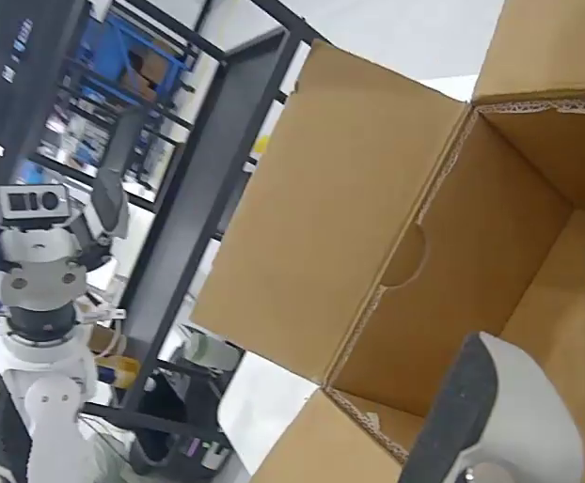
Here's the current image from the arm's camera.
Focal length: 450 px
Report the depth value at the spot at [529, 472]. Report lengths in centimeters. 7.2 centimeters
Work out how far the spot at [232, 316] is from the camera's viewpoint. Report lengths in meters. 0.374 meters
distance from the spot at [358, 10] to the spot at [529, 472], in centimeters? 248.5 centimeters
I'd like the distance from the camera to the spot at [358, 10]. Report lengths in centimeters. 229.1 centimeters
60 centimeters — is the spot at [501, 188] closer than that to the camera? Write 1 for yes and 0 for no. 1
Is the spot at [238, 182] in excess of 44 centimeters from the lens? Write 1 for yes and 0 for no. 1
